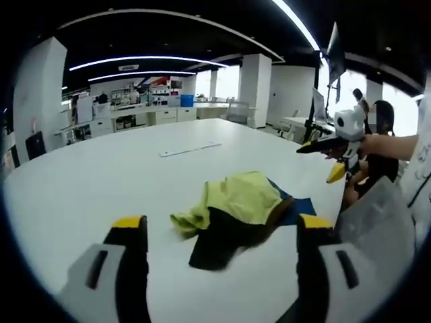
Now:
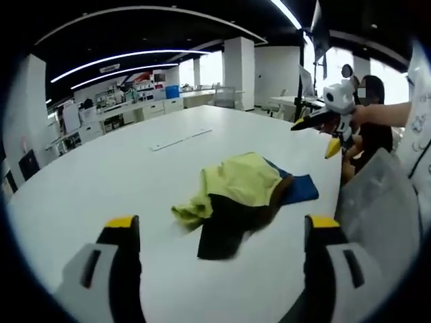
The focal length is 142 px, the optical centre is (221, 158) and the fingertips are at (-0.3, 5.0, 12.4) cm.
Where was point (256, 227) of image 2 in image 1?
[250, 244]
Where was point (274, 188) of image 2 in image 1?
[273, 208]
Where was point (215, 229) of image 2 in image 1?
[210, 240]
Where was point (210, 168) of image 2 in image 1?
[213, 182]
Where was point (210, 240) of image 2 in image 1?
[204, 251]
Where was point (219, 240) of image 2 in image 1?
[213, 252]
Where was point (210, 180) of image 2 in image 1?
[212, 194]
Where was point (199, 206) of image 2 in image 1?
[197, 216]
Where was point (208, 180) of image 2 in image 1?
[210, 193]
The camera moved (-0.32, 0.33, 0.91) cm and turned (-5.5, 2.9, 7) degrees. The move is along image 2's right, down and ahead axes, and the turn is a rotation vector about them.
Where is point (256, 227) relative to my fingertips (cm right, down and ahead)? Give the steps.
Match in image 1: (250, 244)
Lens distortion: too large to triangulate
Estimated depth ≈ 22.9 cm
Right of the camera ≈ 6.3 cm
Down from the camera ≈ 12.4 cm
From the fingertips = (right, down, depth) − fingertips = (6.3, 12.4, 22.9) − (-0.3, 5.0, 12.4) = (6.6, 7.4, 10.5) cm
Is that point where the fingertips would close? no
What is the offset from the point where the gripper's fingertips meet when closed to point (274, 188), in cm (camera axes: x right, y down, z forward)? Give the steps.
Match in image 1: (273, 208)
Lens distortion: small
With the camera's turn undone = (273, 208) rotated by (5.5, -2.9, -7) degrees = (268, 187)
Disparity in x = 268 − 274 = -6 px, too small to triangulate
Estimated depth ≈ 27.0 cm
Right of the camera ≈ 10.7 cm
Down from the camera ≈ 6.0 cm
From the fingertips = (right, down, depth) − fingertips = (10.7, 6.0, 27.0) − (-0.3, 5.0, 12.4) = (11.0, 1.0, 14.6) cm
Is that point where the fingertips would close? no
